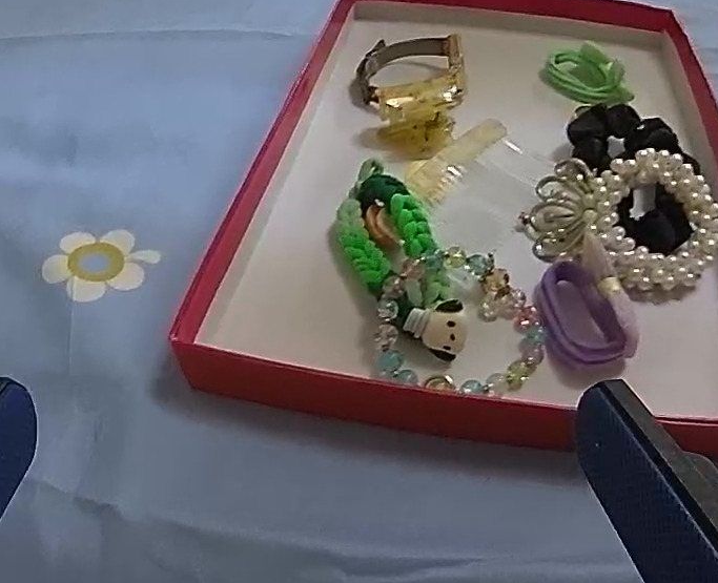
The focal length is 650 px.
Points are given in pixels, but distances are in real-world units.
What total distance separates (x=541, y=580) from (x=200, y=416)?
12.4 centimetres

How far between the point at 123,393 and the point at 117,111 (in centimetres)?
18.8

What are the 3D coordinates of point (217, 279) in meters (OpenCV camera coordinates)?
(-0.052, -0.004, 0.236)

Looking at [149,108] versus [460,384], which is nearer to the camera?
[460,384]

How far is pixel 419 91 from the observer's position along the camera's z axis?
30.0cm

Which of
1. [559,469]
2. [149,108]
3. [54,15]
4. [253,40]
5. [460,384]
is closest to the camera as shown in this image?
[559,469]

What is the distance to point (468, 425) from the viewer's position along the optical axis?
0.661ft

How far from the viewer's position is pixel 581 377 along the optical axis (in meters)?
0.225

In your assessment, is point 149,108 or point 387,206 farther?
point 149,108

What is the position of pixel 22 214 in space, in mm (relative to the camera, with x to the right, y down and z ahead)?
(-163, -34, 284)

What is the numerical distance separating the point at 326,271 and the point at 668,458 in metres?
0.185

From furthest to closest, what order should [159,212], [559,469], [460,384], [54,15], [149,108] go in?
[54,15]
[149,108]
[159,212]
[460,384]
[559,469]

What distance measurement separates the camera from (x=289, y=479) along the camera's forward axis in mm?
203

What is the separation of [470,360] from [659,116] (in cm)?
19.7

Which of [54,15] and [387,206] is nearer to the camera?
[387,206]

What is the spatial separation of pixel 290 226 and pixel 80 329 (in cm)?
9.9

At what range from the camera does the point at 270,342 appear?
23.8cm

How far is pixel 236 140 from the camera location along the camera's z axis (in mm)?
317

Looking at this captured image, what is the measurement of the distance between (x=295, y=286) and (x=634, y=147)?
6.78 inches

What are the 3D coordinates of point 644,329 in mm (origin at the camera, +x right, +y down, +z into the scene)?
(112, 17, 237)

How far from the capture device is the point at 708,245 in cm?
23.9

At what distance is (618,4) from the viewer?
13.99 inches

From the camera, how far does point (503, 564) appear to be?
7.16 inches
